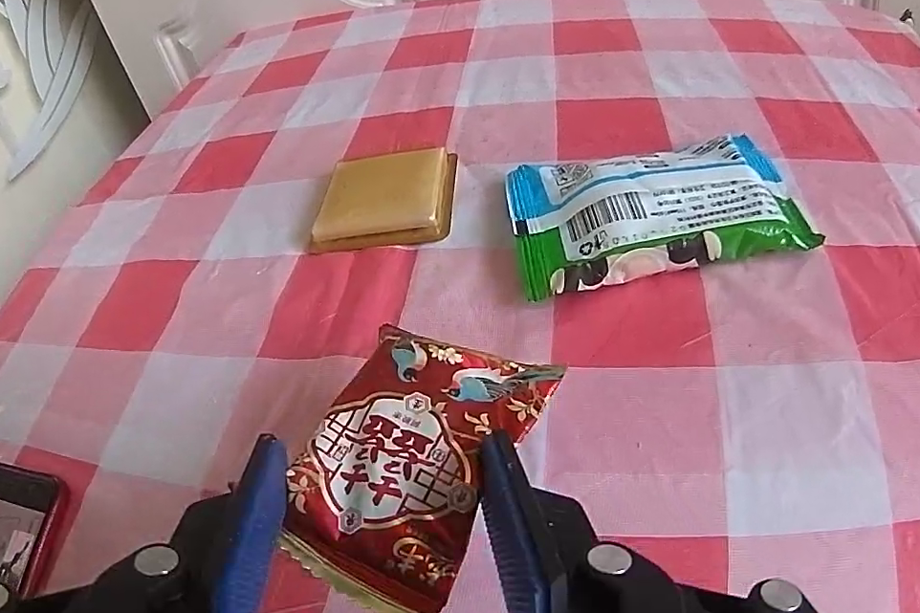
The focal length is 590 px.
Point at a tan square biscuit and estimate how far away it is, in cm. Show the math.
Position in the image: (388, 212)
Edge pixels: (319, 205), (453, 193)
Size in pixels = sqrt((453 - 319)^2 + (205 - 193)^2) = 135 px
True size: about 6.1 cm
Distance from the camera = focal length * true size / size in pixels = 590 * 6.1 / 135 = 26.7 cm
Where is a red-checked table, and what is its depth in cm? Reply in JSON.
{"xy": [776, 442], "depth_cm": 14.3}
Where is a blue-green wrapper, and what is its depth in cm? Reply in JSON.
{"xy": [651, 212], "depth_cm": 19.4}
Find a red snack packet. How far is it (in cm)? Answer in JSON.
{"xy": [412, 470], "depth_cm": 12.0}
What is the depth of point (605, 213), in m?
0.20
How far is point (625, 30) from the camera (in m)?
0.33
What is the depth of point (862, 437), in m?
0.13
